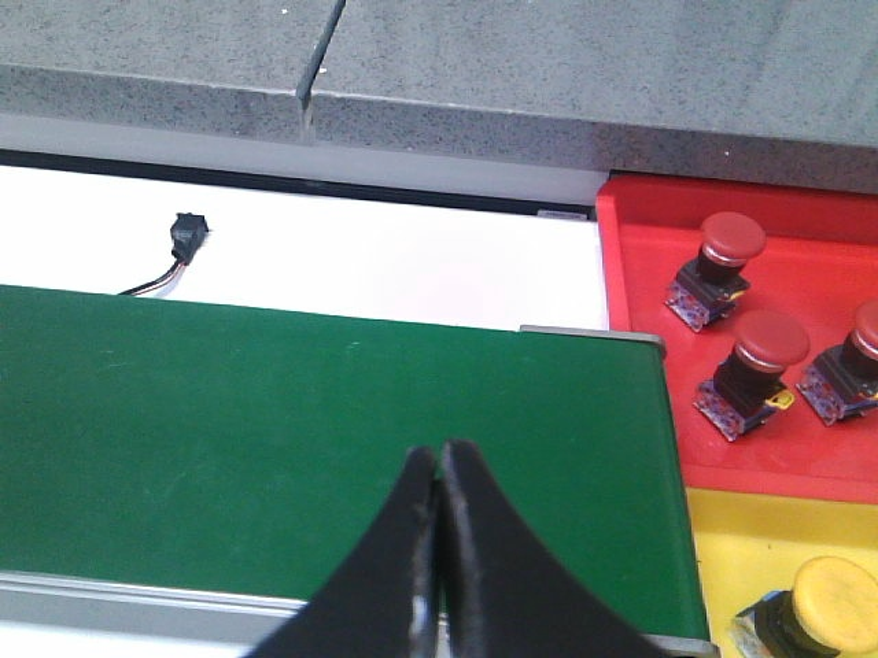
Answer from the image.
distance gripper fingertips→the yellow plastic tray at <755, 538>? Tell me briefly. Something like 31.1 cm.
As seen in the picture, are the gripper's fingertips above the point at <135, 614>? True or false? True.
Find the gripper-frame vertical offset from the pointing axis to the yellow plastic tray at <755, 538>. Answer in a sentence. Go 16.9 cm down.
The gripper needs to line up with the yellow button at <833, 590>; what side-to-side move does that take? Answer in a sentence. It comes to 15.6 cm to the right.
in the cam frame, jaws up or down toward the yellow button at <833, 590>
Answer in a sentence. Move down in the image.
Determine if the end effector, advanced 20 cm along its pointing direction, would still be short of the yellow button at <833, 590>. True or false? False.
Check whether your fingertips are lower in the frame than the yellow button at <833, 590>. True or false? False.
